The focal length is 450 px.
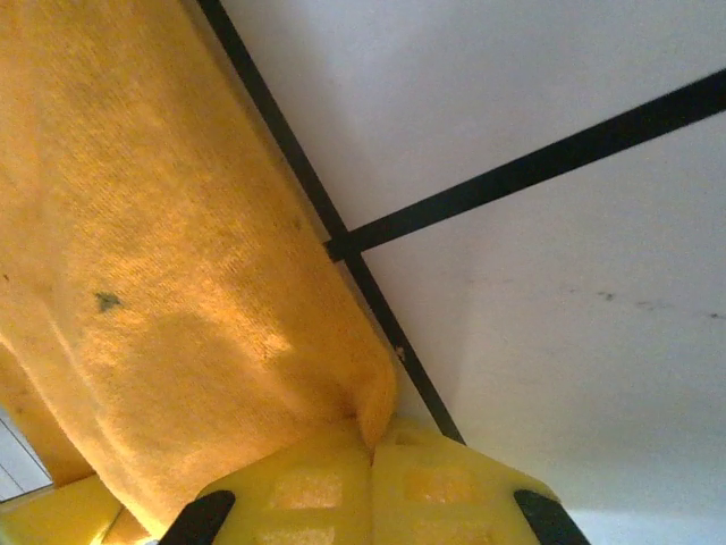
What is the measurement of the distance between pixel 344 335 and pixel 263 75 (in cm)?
4.6

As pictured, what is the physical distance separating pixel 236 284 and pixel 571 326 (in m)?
0.059

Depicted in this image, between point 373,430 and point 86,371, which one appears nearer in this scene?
point 373,430

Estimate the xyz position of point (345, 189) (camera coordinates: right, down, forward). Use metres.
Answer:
(-0.003, -0.014, 0.071)

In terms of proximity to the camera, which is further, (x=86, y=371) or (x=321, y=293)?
(x=86, y=371)

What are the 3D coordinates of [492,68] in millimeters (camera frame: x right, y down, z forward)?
(15, -25, 53)

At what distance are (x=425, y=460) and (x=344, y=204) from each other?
43mm

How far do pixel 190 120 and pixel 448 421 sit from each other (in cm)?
7.1

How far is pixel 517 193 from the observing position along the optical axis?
0.058 meters

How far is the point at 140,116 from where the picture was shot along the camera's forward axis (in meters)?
0.077

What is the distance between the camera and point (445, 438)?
78 mm

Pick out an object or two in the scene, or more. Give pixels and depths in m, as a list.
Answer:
- mustard t-shirt (159,273): 0.092 m

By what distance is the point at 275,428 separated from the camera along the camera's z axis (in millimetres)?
102

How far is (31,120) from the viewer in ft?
0.306

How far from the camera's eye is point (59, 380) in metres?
0.140

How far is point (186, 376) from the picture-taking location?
0.342ft

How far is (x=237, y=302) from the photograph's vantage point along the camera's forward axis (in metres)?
0.088
